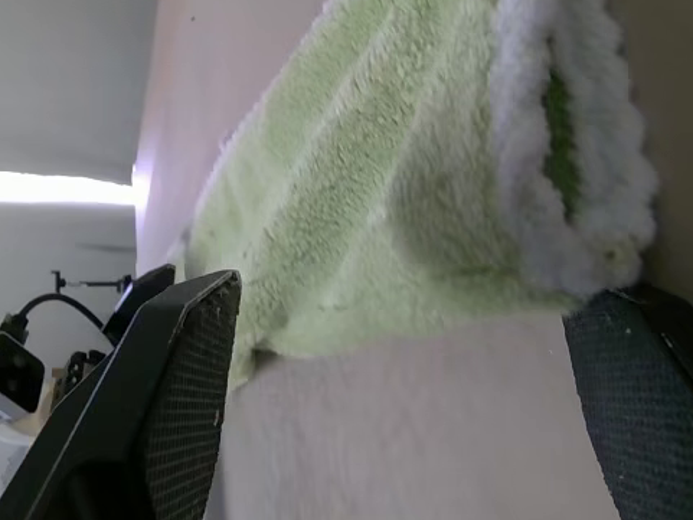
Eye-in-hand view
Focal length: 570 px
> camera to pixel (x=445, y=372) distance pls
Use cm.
Looks like 12.4 centimetres.
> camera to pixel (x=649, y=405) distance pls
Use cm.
Looks like 7.0 centimetres.
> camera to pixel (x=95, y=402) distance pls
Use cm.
Looks like 6.3 centimetres.
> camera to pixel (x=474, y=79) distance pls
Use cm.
Looks like 8.1 centimetres.
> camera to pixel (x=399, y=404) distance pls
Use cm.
Looks like 14.2 centimetres.
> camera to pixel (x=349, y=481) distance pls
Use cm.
Looks like 17.0 centimetres.
